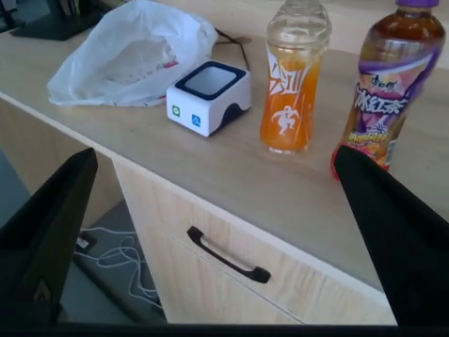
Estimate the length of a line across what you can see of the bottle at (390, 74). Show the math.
Physical size: about 6.0 cm
Edges: (359, 60), (422, 89)
Size in pixels = sqrt((422 - 359)^2 + (89 - 60)^2) = 69 px
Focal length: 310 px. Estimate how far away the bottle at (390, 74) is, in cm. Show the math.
Depth = focal length * physical size / size in pixels = 310 * 6.0 / 69 = 27.0 cm
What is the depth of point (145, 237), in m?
0.646
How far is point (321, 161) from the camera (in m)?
0.421
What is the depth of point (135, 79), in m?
0.660
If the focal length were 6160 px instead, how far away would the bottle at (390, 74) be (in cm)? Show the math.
Depth = focal length * physical size / size in pixels = 6160 * 6.0 / 69 = 535.7 cm
